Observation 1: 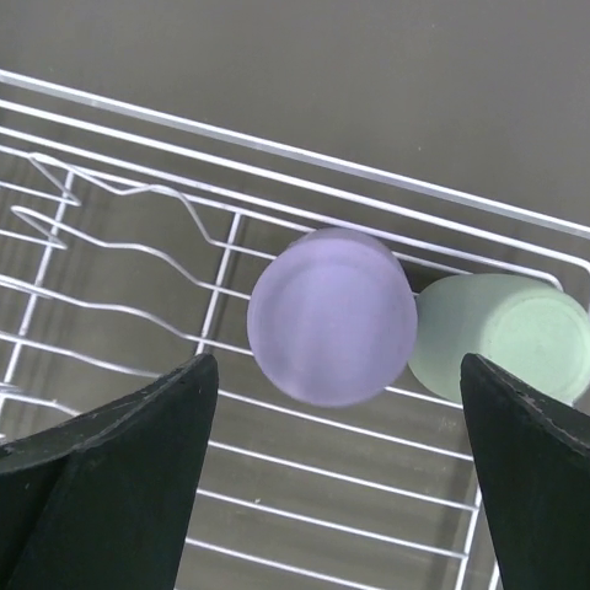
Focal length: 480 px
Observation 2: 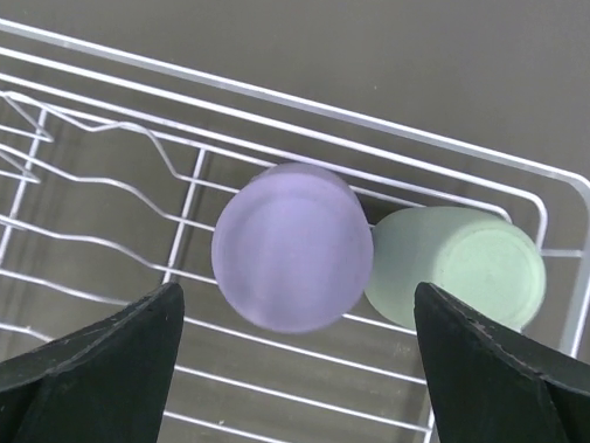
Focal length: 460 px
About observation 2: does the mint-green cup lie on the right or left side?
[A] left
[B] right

[B] right

